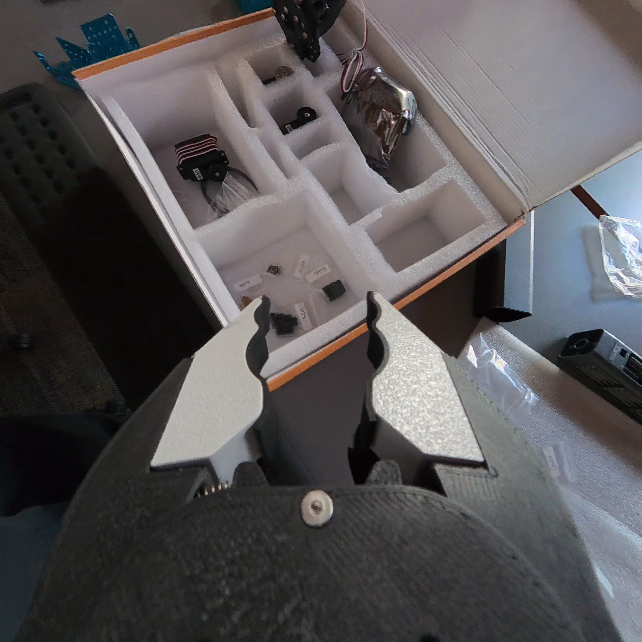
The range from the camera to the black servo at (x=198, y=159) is 30 cm.
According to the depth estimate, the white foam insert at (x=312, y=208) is 27 cm from the camera.
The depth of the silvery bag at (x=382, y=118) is 27 cm.
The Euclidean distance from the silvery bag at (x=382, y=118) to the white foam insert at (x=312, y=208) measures 12 cm.
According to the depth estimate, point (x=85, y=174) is 29 cm from the camera.
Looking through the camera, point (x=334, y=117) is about 27 cm away.
